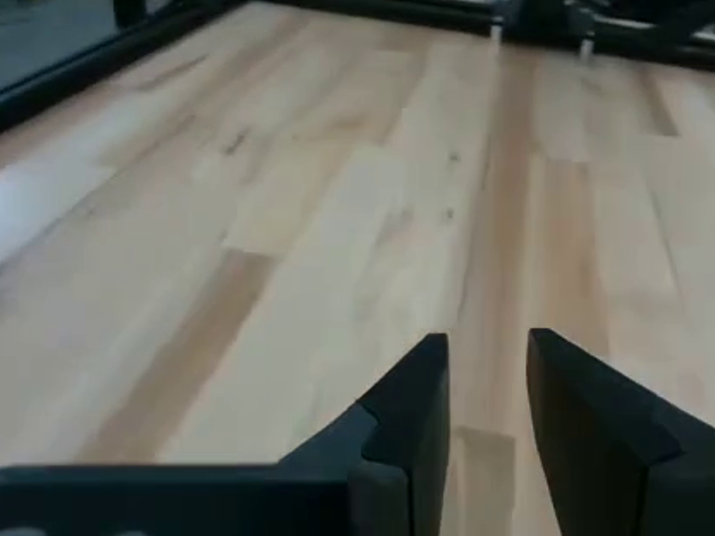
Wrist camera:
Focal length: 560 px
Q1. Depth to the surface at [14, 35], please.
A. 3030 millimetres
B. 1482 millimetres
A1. A

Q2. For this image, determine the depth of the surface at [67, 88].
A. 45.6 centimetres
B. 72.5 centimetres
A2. A

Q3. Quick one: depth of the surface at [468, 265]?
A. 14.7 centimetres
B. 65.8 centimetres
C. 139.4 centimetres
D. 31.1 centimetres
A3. D

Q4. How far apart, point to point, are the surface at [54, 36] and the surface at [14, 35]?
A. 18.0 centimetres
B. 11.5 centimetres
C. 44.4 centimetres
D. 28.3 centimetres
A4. A

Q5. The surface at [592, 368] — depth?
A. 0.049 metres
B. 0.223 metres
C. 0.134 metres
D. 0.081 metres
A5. D

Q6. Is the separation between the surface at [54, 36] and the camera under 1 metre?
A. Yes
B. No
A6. B

